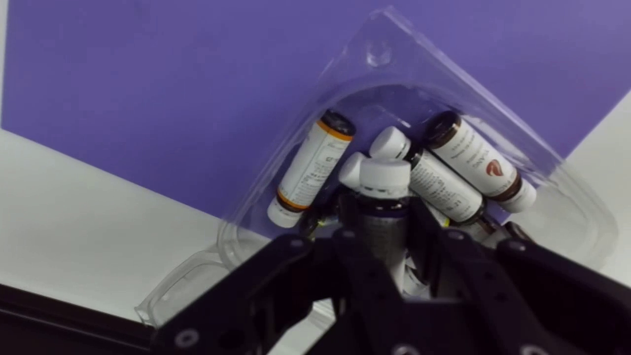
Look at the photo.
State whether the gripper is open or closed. The gripper looks closed around something it is holding.
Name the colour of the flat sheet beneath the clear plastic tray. The sheet is purple.
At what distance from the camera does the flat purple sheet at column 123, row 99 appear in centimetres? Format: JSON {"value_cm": 22.2}
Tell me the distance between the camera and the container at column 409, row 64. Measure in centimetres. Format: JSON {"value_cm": 20.4}
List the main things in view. Small bottles, clear plastic tray, flat sheet, black gripper
